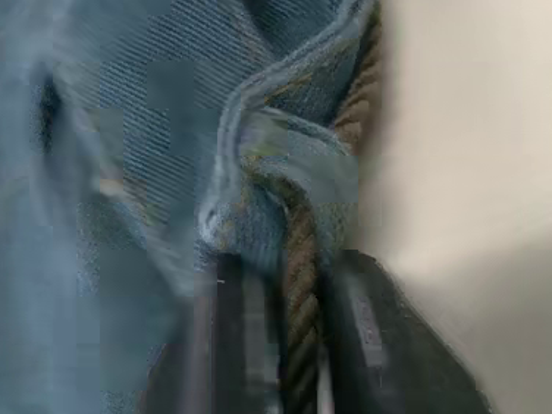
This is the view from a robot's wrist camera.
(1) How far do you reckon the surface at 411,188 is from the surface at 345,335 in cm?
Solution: 4.6
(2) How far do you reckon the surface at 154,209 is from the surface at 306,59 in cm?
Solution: 4.7
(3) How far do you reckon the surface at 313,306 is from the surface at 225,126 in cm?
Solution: 3.0
